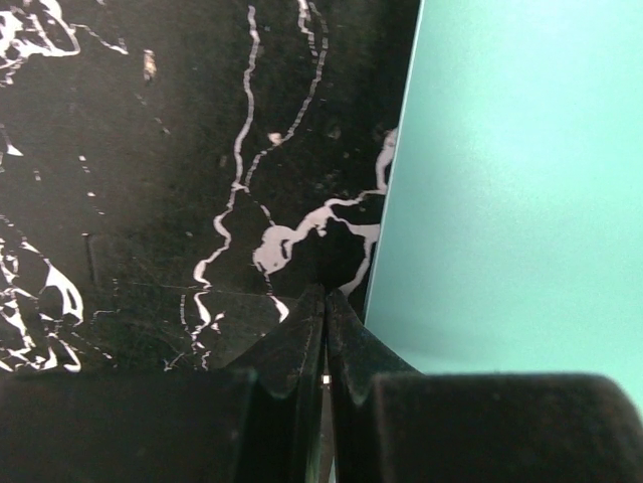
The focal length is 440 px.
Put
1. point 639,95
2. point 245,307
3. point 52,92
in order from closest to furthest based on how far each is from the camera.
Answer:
point 639,95
point 52,92
point 245,307

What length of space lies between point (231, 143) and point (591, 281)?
0.373 feet

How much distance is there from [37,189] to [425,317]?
0.438 ft

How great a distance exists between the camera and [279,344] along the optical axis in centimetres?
9.5

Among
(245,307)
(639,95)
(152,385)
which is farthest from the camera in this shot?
(245,307)

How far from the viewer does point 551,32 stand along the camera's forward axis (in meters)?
0.095

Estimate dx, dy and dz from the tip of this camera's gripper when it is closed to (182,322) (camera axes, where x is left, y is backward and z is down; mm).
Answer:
(54, -18, 12)

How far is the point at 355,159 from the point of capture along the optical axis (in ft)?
0.393

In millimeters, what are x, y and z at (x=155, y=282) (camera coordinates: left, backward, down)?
(60, -157, 15)

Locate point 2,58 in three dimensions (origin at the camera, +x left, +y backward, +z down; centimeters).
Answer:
(8.6, -11.8, -4.9)

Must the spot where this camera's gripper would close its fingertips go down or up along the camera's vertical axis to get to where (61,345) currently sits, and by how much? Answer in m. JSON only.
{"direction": "down", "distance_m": 0.025}

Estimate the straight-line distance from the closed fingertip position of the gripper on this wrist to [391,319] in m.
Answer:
0.024

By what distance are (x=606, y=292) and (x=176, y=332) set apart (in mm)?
151

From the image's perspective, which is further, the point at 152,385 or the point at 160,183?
the point at 160,183

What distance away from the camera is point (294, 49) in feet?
0.347

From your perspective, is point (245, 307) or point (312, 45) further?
point (245, 307)

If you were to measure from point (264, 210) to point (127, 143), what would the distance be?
0.144ft

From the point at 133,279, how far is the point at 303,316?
3.01 inches

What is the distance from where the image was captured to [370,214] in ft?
0.423

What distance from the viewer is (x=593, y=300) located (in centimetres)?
13.2

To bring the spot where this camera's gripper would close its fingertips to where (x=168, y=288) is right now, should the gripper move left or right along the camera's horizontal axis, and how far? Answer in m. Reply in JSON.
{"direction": "left", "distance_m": 0.056}

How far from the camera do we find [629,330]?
136mm

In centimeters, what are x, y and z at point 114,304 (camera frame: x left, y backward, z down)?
(7.9, -16.7, 2.4)

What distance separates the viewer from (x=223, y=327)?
0.543 ft

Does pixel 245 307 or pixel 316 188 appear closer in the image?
pixel 316 188

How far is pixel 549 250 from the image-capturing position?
0.409 feet

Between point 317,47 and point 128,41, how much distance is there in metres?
0.048
